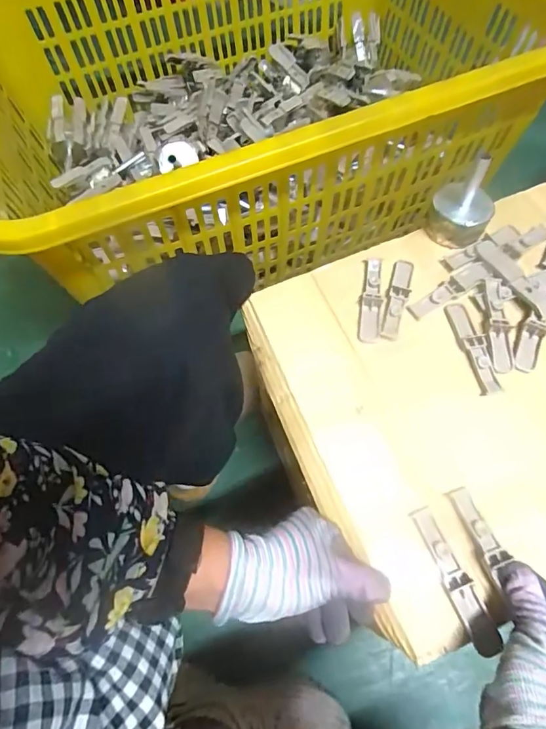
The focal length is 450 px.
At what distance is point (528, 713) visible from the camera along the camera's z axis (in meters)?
0.291

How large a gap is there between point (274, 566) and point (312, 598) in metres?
0.034

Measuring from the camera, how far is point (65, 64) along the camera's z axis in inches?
28.09

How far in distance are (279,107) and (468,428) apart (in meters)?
0.620

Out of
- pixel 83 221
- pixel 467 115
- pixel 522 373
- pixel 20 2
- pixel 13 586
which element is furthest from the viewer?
pixel 20 2

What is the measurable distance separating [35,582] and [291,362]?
271 mm

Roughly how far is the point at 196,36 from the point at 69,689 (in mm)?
934

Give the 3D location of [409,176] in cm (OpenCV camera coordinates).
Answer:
(19.4, -27.1, 60.1)

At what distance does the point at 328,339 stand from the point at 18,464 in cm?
29.2

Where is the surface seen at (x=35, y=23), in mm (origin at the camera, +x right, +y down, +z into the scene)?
(-384, -553, 632)

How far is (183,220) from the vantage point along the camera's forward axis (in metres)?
0.489

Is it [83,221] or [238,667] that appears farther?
[238,667]

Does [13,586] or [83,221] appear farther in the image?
[83,221]

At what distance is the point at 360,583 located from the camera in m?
0.363

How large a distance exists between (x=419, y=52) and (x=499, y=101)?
0.381 meters

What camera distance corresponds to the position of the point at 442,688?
0.613 m

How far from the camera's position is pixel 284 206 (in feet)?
1.781

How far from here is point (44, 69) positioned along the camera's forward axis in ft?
2.335

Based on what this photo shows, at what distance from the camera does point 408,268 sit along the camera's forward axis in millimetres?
486

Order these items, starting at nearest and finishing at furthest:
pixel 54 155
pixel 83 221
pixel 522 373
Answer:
1. pixel 83 221
2. pixel 522 373
3. pixel 54 155

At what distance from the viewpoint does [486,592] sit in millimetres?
374

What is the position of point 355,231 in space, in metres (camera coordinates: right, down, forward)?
(0.130, -0.215, 0.679)

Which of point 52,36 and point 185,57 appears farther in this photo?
point 185,57
